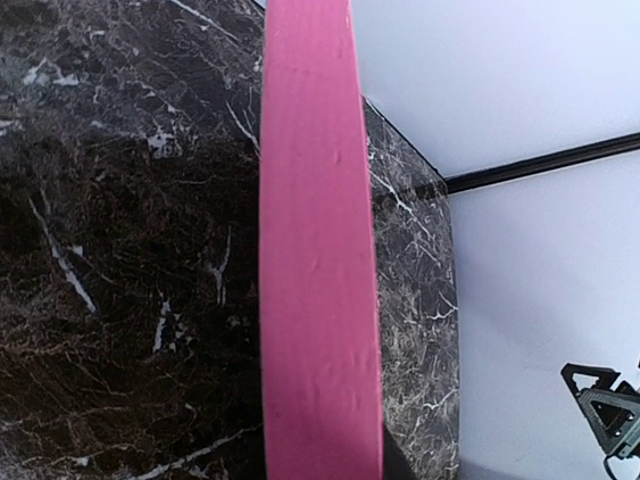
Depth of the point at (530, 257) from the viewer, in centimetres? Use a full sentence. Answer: From the viewpoint of this photo, the point at (530, 257) is 80 cm away.
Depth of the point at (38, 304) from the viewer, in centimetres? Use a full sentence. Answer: From the viewpoint of this photo, the point at (38, 304) is 19 cm away.
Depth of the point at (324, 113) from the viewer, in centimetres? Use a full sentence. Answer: From the viewpoint of this photo, the point at (324, 113) is 7 cm away.
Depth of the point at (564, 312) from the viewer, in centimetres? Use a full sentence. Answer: From the viewpoint of this photo, the point at (564, 312) is 72 cm away.
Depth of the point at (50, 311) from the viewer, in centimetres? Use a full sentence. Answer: From the viewpoint of this photo, the point at (50, 311) is 20 cm away.
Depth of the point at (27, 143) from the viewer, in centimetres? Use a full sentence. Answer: From the viewpoint of this photo, the point at (27, 143) is 20 cm away.
